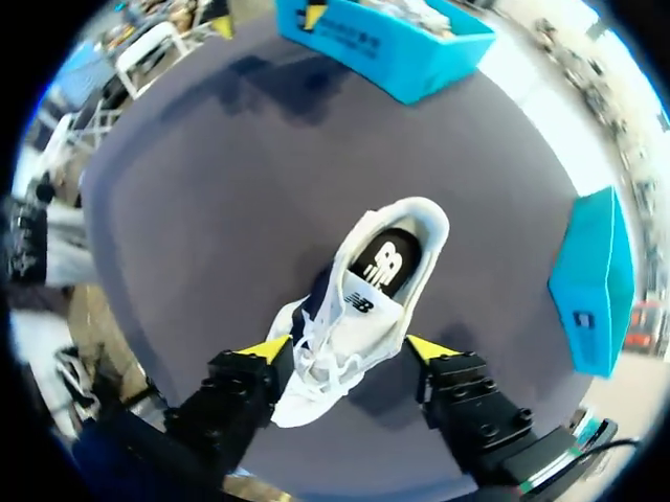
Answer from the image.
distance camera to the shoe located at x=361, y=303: 16.3 centimeters
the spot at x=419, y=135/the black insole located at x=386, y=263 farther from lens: the spot at x=419, y=135
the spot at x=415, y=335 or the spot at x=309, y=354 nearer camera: the spot at x=309, y=354
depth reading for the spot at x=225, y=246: 25.1 centimeters
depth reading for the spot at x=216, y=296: 24.6 centimeters
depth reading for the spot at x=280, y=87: 27.3 centimeters
